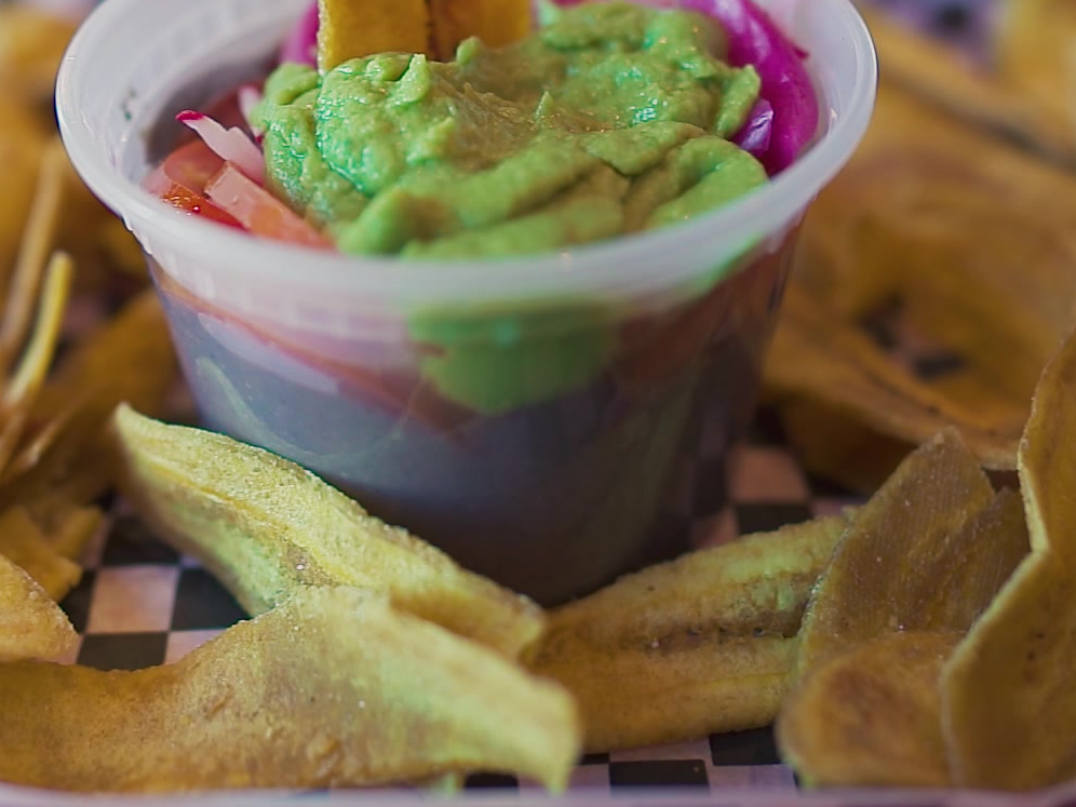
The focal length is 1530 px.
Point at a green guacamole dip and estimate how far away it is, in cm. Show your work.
Position in the image: (514, 135)
Opposite edges: (266, 164), (751, 106)
Span in pixels = sqrt((751 - 266)^2 + (164 - 106)^2) = 488 px
Real span: about 7.2 cm
Depth = focal length * real span / span in pixels = 1530 * 7.2 / 488 = 22.6 cm
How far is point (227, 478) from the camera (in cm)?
23.5
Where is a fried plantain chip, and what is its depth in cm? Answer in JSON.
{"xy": [222, 708], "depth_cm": 21.8}
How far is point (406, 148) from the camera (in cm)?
21.8
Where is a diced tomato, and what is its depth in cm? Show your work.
Position in the image: (261, 210)
Opposite edges: (214, 178), (327, 247)
Span in pixels = sqrt((327 - 214)^2 + (247 - 178)^2) = 132 px
Real span: about 1.9 cm
Depth = focal length * real span / span in pixels = 1530 * 1.9 / 132 = 22.0 cm
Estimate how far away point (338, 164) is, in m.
0.223
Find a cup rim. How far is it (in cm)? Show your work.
Position in the image: (460, 272)
Opposite edges: (68, 153), (846, 160)
Span in pixels = sqrt((846 - 68)^2 + (160 - 153)^2) = 778 px
Real span: about 10.5 cm
Depth = focal length * real span / span in pixels = 1530 * 10.5 / 778 = 20.6 cm
